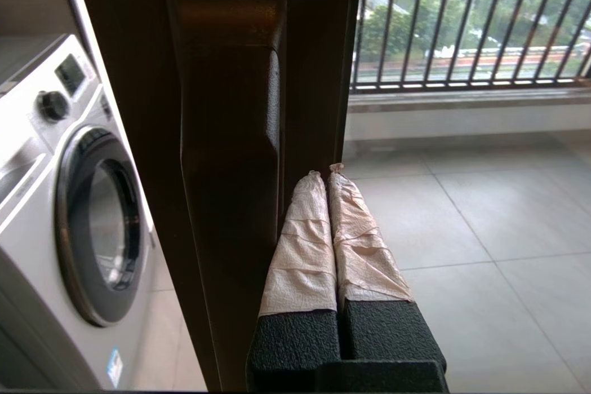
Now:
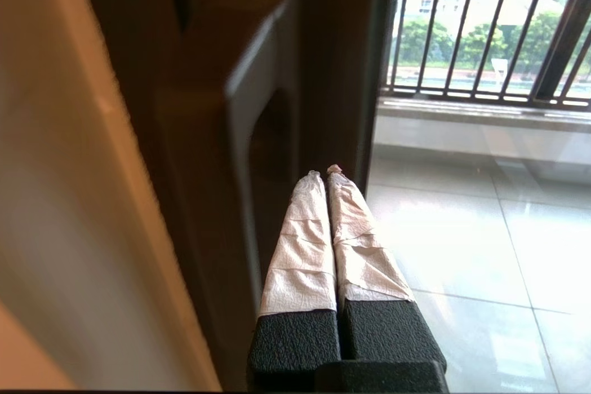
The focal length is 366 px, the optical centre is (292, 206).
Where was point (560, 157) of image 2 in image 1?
[363, 139]
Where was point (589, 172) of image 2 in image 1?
[388, 150]
